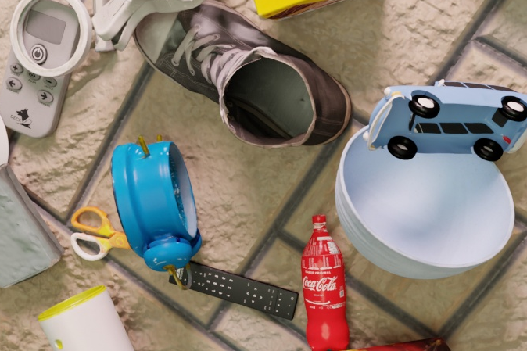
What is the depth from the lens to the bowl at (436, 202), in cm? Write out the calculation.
Edge pixels: (335, 202), (514, 203)
Actual size parallel to the image plane ≈ 15.6 cm
Size in pixels = √((514 − 335)² + (203 − 202)²) = 179 px
Focal length ≈ 720 px
Distance from the camera = focal length × actual size / size in pixels = 720 × 15.6 / 179 = 62.7 cm
